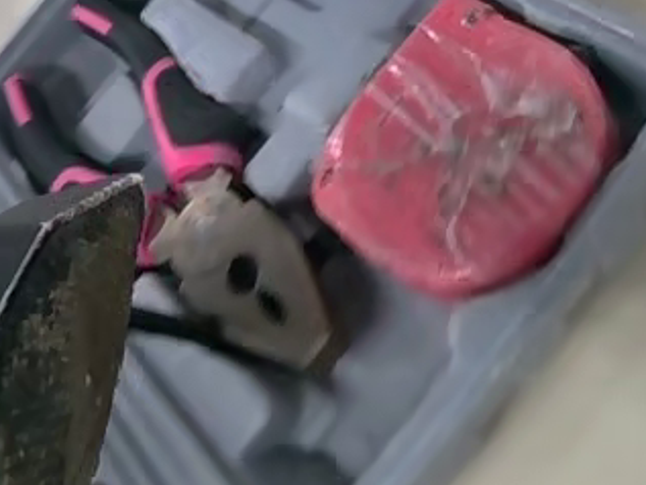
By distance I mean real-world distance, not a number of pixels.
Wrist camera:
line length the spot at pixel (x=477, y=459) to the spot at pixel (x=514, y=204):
4.8 cm
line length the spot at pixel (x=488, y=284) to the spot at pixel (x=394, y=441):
3.2 cm
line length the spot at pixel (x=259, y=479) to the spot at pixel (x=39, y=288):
9.7 cm
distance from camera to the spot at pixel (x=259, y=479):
15.7 cm
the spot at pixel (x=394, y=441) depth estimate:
14.4 cm
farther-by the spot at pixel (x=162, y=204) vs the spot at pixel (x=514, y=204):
5.3 cm
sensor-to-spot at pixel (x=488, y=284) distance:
14.0 cm
